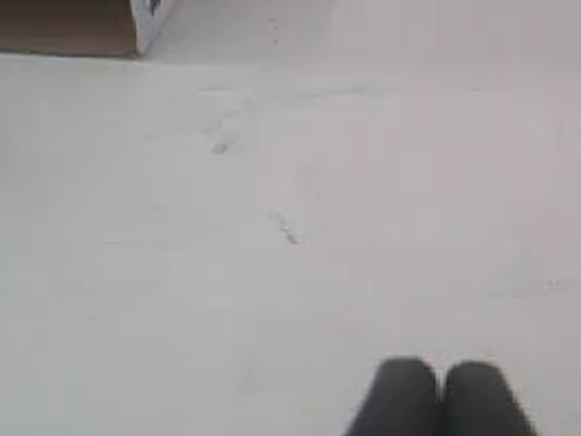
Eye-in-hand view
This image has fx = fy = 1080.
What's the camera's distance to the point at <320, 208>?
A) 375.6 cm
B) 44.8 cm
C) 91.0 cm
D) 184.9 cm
B
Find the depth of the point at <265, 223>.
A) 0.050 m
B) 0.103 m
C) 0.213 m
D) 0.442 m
D
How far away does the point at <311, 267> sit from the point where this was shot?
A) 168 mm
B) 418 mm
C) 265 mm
B
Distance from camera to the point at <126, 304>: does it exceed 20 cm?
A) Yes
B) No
A
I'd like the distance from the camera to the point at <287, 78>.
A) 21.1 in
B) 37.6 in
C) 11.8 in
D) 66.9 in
A
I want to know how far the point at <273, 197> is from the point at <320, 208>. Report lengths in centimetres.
2.2 cm.
